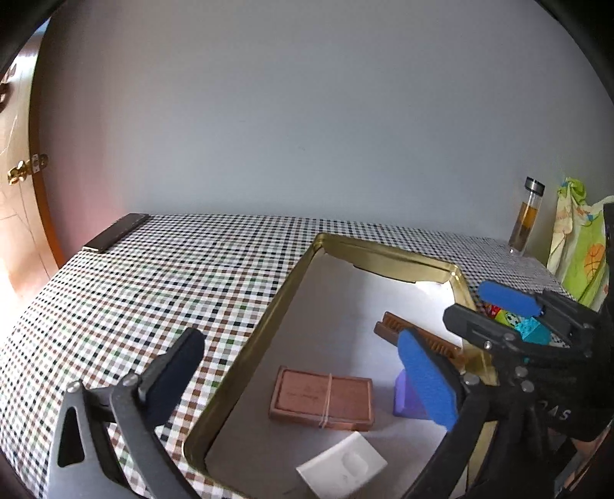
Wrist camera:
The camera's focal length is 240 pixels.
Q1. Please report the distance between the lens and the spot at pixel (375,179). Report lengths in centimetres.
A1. Approximately 43.9 centimetres.

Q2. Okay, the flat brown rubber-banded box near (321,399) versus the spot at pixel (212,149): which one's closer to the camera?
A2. The flat brown rubber-banded box near (321,399).

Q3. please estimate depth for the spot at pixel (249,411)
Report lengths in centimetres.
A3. Approximately 14.4 centimetres.

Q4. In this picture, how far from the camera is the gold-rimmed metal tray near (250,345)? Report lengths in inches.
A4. Approximately 6.1 inches.

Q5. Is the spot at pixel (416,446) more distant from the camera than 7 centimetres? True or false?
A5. True.

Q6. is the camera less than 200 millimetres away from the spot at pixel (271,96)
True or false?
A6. False.

